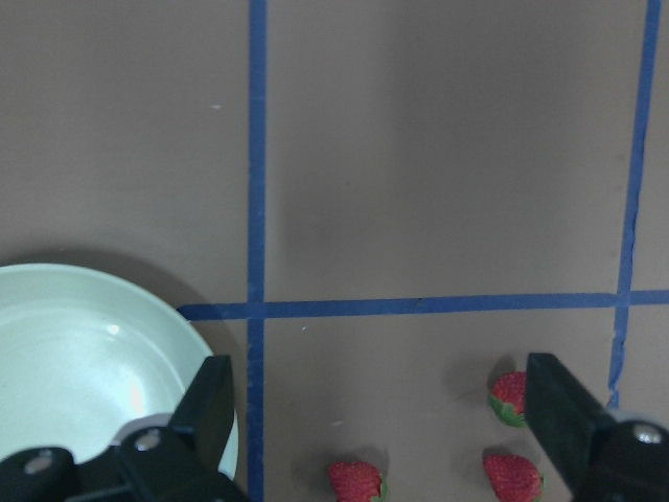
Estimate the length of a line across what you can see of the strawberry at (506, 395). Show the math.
Actual size ≈ 3.1 cm
Edges: (506, 372), (507, 425)
Size in the image = √((507 − 506)² + (425 − 372)²) = 53 px
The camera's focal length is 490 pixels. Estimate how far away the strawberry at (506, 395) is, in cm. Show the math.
Depth = focal length × actual size / size in the image = 490 × 3.1 / 53 = 28.7 cm
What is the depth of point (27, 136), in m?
0.26
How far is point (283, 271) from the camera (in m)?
0.29
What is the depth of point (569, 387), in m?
0.12
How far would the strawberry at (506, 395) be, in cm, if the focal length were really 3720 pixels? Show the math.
Depth = focal length × actual size / size in the image = 3720 × 3.1 / 53 = 217.6 cm
